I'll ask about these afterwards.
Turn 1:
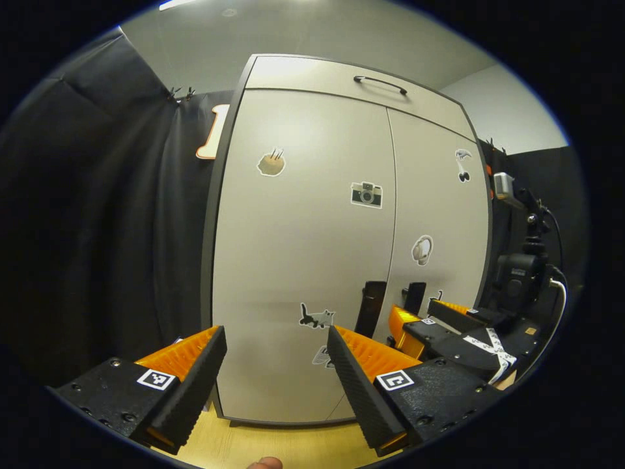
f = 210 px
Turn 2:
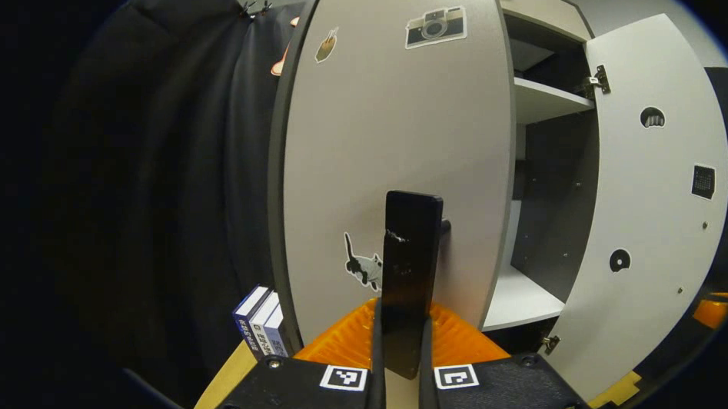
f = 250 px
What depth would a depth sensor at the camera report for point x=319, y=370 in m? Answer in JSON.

{"answer_m": 0.071}

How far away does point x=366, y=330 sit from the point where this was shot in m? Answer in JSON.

{"answer_m": 0.114}

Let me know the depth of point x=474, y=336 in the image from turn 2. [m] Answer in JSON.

{"answer_m": 0.094}

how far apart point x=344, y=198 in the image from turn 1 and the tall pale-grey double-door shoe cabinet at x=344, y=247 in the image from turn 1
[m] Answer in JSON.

{"answer_m": 0.077}

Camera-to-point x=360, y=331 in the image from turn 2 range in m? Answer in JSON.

{"answer_m": 0.114}

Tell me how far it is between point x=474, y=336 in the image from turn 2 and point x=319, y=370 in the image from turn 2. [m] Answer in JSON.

{"answer_m": 0.073}

